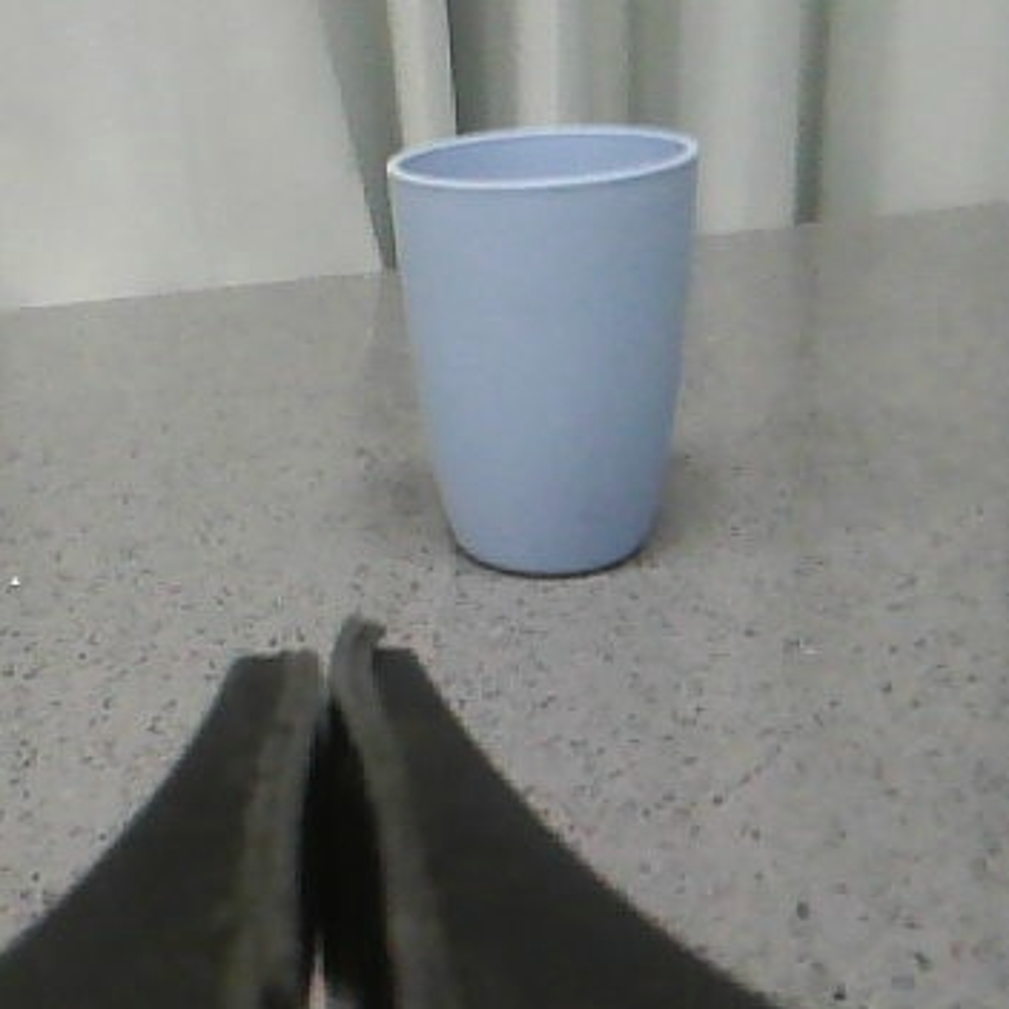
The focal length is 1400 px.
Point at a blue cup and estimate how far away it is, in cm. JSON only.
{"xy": [543, 239], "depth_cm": 32.5}
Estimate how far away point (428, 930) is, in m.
0.075
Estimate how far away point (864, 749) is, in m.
0.286
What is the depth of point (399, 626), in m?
0.351
